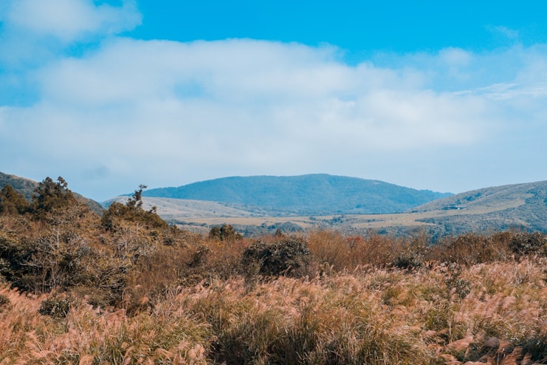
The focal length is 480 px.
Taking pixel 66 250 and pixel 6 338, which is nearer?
pixel 6 338

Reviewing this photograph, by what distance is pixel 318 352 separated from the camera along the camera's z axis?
23.9ft

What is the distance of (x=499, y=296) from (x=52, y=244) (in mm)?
14015

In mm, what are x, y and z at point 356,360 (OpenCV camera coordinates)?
(1188, 2529, 6621)

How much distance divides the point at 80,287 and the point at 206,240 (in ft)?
29.2

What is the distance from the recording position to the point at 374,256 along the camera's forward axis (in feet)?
56.5

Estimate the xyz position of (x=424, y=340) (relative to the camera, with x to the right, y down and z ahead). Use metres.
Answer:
(2.27, 2.37, 6.93)

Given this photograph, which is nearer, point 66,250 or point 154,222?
point 66,250

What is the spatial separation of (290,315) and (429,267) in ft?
28.2

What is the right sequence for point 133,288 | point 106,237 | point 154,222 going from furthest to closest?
point 154,222
point 106,237
point 133,288

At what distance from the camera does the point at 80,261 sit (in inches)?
621

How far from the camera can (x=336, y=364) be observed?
7.05 m

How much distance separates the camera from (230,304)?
10.5m

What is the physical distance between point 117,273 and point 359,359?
11797 mm

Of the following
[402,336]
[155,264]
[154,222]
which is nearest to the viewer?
[402,336]

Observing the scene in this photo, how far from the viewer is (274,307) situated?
30.6ft

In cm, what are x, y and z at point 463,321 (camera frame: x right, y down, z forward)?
(300, 221, 726)

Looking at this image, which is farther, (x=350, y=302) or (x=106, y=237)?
(x=106, y=237)

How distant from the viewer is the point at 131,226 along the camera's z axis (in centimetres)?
2356

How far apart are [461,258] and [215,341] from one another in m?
11.0

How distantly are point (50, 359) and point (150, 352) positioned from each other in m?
1.23

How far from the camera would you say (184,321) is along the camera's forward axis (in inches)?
337

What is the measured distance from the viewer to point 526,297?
30.2 ft
